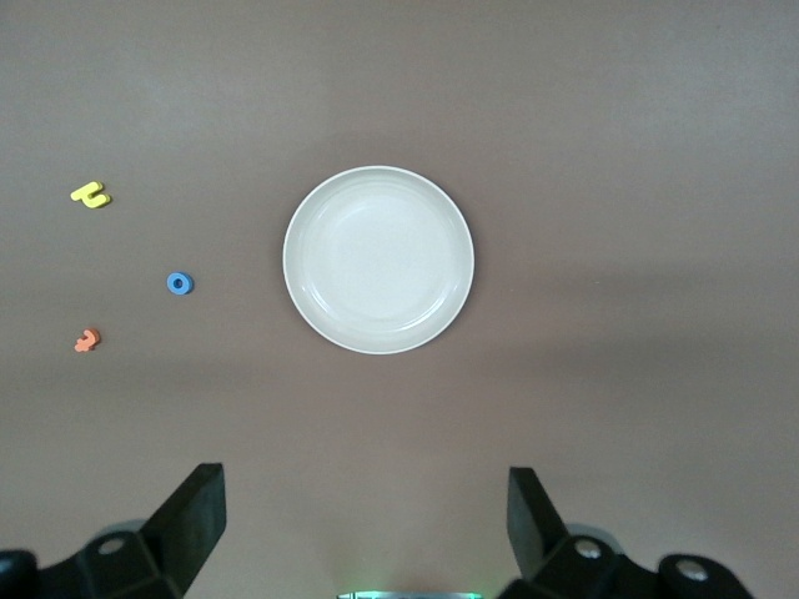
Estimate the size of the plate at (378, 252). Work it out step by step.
Real size ≈ 19.7 cm
Edge pixels: (284, 260), (473, 260)
Size in pixels = 473 − 284 = 189 px
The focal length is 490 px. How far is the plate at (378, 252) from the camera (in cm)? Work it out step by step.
Distance = focal length × real size / size in pixels = 490 × 19.7 / 189 = 51.1 cm
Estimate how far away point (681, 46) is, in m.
0.462
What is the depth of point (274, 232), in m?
0.521
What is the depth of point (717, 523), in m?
0.597
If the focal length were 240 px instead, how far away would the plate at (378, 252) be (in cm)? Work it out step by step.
Distance = focal length × real size / size in pixels = 240 × 19.7 / 189 = 25.0 cm
